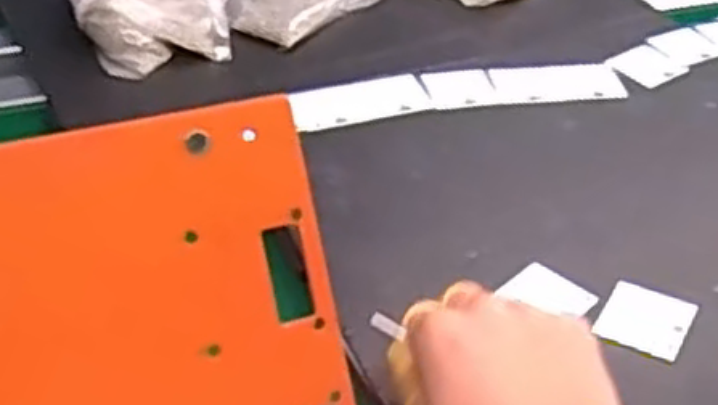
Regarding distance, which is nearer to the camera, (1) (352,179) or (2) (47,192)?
(2) (47,192)

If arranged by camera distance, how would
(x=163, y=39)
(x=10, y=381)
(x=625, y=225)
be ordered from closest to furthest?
(x=10, y=381) < (x=625, y=225) < (x=163, y=39)

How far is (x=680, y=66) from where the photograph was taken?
77.3cm

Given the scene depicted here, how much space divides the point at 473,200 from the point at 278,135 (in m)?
0.315

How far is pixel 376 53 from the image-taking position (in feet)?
2.630

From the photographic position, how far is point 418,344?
43.6cm

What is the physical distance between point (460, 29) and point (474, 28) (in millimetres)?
12

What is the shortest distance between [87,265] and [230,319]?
0.047 meters

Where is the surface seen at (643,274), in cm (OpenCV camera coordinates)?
(16.2, 4.1, 59.6)

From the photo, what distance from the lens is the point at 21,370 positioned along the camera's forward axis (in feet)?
1.049

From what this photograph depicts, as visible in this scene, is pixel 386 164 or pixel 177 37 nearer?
pixel 386 164

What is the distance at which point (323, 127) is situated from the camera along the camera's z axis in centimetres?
69.1

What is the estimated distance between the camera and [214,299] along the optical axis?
1.101 ft

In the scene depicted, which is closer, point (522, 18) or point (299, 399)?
point (299, 399)

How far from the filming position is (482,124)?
28.15 inches

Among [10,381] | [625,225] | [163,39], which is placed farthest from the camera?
[163,39]

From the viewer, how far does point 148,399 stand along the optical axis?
0.330 metres

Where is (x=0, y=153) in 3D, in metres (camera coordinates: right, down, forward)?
(-0.107, -0.015, 0.323)

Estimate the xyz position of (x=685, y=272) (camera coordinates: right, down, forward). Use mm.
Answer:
(187, 40, 597)

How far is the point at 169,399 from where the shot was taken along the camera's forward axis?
13.09 inches

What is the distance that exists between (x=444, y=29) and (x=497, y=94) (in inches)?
4.40

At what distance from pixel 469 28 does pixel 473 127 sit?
15.1 centimetres

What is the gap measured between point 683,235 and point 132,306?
395mm
